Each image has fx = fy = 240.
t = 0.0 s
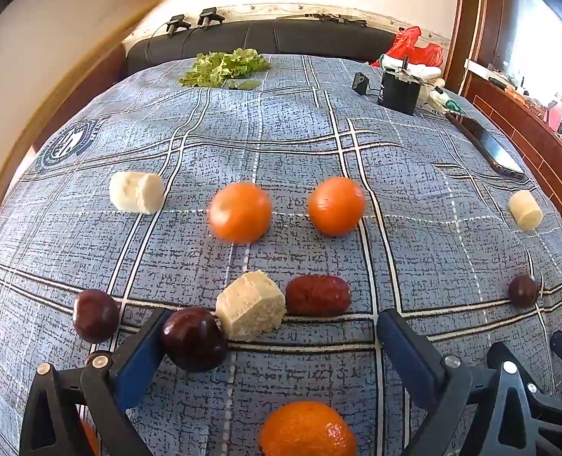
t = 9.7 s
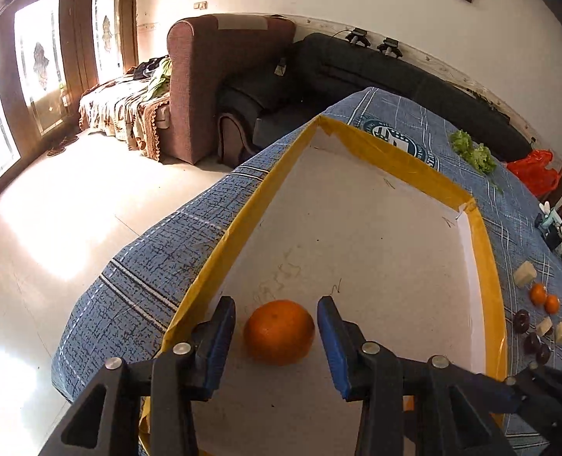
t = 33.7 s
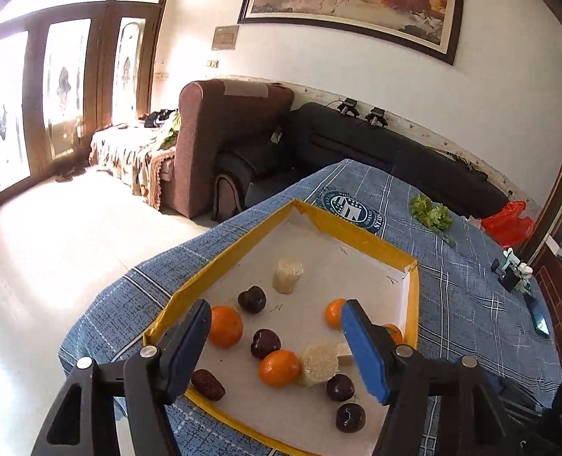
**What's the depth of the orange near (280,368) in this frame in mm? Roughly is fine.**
Maybe 168 mm.

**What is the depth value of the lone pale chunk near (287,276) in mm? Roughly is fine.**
Somewhere near 262 mm.

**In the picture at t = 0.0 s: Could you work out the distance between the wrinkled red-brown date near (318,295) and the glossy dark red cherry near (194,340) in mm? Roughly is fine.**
My estimate is 58 mm.

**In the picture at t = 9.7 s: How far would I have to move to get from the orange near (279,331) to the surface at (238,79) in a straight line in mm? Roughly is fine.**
Approximately 1370 mm.

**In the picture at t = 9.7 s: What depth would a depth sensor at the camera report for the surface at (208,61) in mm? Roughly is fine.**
Looks like 939 mm.

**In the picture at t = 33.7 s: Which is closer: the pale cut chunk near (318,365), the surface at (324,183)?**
The pale cut chunk near (318,365).

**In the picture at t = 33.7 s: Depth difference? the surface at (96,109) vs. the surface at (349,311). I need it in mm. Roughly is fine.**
I'd say 1802 mm.

